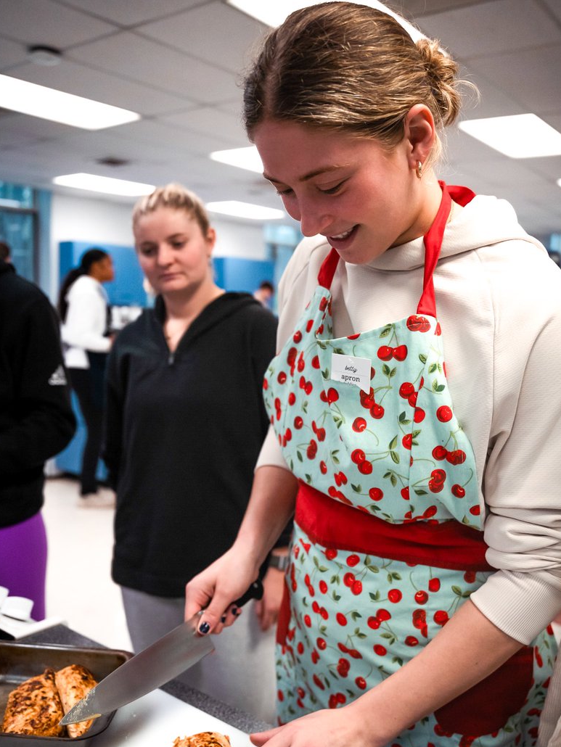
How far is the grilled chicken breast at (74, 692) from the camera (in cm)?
88.6
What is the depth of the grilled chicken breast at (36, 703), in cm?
83.4
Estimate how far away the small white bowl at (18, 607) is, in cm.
120.8
